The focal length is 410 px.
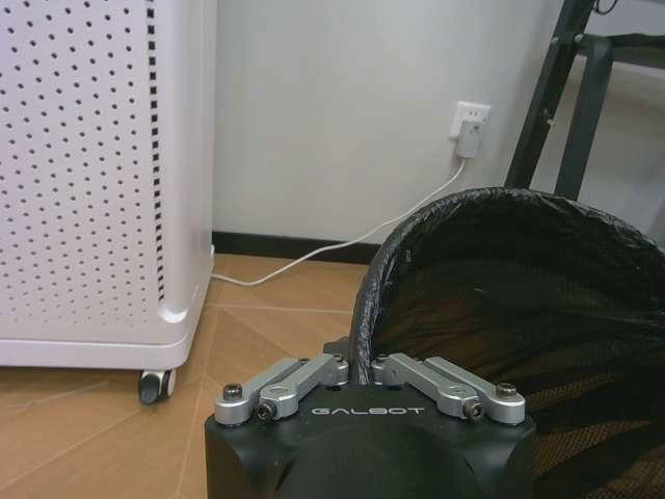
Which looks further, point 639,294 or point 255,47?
point 255,47

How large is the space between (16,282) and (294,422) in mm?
512

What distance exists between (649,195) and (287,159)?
99.3 centimetres

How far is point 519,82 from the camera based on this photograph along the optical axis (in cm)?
93.8

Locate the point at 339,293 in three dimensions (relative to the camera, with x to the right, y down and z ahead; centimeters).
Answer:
(1.0, 8.8, 94.2)

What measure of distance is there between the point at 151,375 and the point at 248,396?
19.58 inches

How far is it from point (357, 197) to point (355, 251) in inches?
5.71

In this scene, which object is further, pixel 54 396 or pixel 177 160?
pixel 54 396

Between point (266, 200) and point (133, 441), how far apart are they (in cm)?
60.4

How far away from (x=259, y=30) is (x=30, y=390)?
0.750m

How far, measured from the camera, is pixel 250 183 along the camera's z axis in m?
0.967

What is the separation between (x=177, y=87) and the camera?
434 millimetres

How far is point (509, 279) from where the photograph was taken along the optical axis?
275 mm

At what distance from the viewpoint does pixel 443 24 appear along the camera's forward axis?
865 mm

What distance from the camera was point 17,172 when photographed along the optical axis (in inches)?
17.02

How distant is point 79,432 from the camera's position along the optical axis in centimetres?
52.4

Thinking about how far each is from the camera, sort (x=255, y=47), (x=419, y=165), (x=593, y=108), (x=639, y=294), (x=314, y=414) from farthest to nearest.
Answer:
(x=419, y=165)
(x=255, y=47)
(x=593, y=108)
(x=639, y=294)
(x=314, y=414)

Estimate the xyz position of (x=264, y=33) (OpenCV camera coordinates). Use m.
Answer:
(-0.144, -0.454, 0.832)

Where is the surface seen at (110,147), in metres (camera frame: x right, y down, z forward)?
(-0.239, -0.116, 0.433)

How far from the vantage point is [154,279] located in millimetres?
507

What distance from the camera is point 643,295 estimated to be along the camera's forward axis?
0.252 metres

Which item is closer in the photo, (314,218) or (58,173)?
(58,173)

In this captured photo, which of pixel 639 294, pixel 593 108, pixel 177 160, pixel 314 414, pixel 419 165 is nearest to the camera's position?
pixel 314 414
